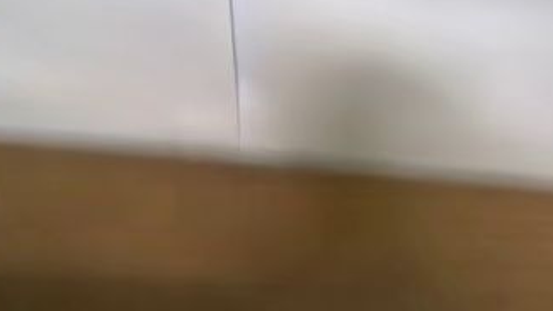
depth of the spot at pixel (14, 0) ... 26.9 cm.
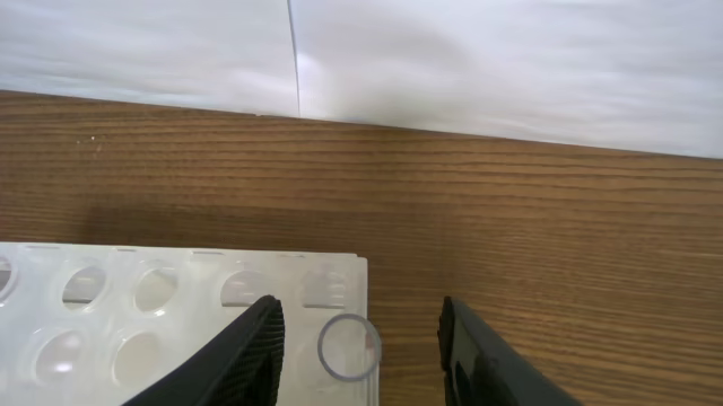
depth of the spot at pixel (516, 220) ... 25.9 cm.
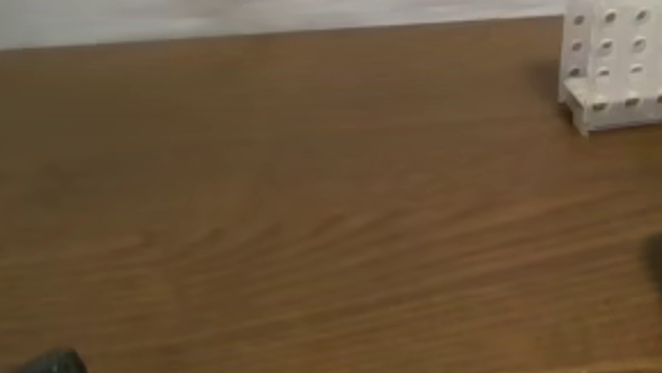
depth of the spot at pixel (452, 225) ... 40.0 cm.
